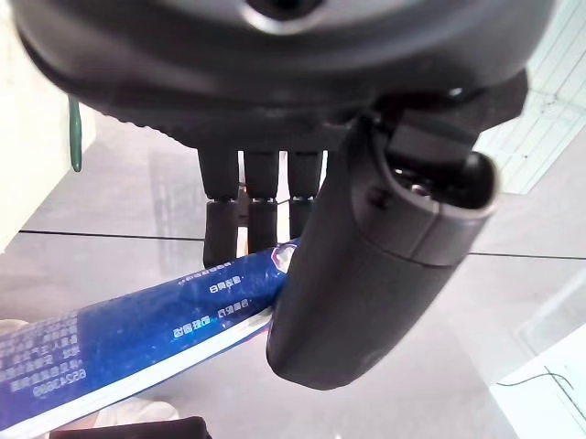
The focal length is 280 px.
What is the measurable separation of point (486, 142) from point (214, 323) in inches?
21.36

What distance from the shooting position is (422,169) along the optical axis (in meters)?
0.054

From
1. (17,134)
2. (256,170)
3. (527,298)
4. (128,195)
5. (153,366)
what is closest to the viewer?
(153,366)

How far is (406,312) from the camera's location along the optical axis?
60mm

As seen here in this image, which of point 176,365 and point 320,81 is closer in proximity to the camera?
point 320,81

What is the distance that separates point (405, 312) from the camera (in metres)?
0.060

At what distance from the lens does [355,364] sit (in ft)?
0.241

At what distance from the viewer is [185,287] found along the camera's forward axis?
8.2 centimetres

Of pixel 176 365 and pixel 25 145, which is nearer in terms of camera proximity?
pixel 176 365

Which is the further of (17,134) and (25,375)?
(17,134)

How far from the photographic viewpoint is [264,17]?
0.042 m

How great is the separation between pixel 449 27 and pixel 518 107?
0.021 meters

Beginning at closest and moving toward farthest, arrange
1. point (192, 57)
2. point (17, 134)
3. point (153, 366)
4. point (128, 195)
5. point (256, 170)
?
point (192, 57), point (153, 366), point (256, 170), point (17, 134), point (128, 195)

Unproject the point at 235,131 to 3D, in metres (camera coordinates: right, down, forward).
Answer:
(-0.016, -0.027, 0.076)

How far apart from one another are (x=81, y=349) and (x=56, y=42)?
0.065 meters

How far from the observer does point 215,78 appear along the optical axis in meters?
0.049

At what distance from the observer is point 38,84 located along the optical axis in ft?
0.853

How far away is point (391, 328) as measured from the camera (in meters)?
0.064

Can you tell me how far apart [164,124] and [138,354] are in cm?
5.7

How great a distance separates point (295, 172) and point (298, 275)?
9.2 centimetres

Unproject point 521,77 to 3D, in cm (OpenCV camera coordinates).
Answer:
(3.9, -2.6, 4.8)

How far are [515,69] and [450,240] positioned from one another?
0.100 ft

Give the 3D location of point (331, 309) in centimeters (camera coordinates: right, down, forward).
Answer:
(0.9, 1.9, 6.4)
